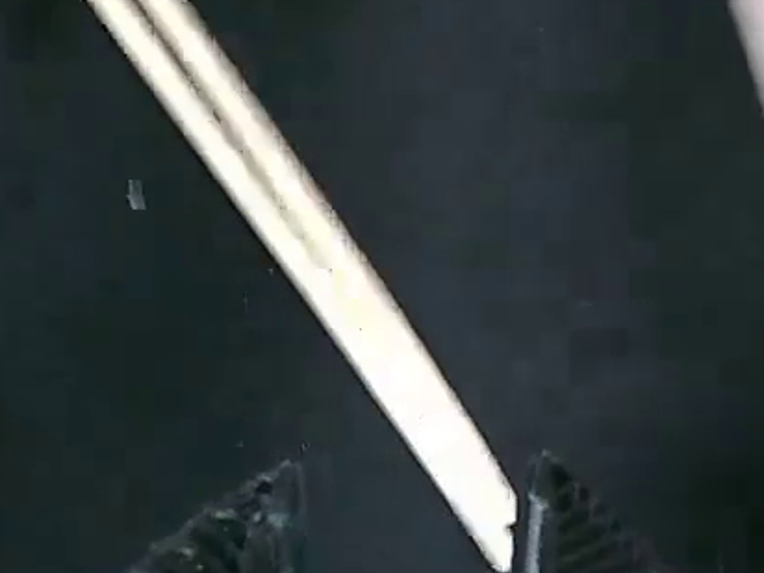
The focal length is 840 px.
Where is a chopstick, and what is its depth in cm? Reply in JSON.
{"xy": [158, 30], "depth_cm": 18.8}
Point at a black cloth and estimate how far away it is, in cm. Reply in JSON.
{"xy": [30, 368], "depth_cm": 20.4}
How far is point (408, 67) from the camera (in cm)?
19.3
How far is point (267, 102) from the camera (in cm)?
19.3
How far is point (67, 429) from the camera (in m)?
0.208
